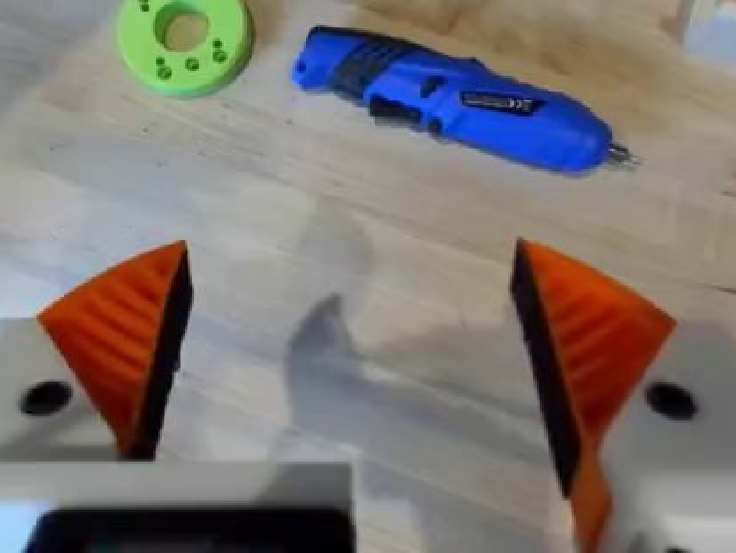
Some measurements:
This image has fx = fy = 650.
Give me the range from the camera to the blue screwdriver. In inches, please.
15.9
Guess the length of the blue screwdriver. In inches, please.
8.8
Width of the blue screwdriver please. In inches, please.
2.1
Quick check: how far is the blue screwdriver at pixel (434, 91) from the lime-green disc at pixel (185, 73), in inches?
6.5
